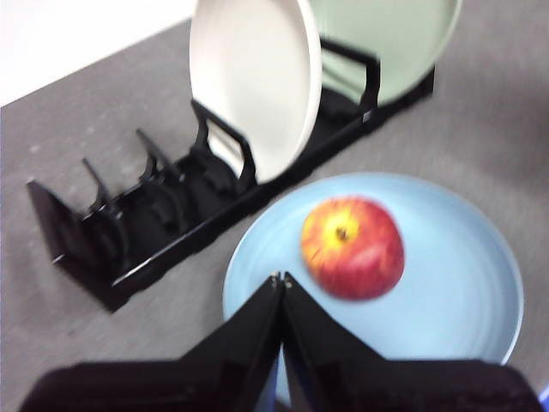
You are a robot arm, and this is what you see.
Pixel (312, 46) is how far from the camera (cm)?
Its depth is about 28.2 centimetres.
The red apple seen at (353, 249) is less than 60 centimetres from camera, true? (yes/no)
yes
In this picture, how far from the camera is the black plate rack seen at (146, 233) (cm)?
Looks like 35.5 centimetres.
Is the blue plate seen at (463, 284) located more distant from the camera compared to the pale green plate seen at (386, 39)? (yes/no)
no
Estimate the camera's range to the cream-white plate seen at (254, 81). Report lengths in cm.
About 37.2 centimetres from the camera.
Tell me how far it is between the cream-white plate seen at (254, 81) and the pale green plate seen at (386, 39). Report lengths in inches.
~5.5 inches
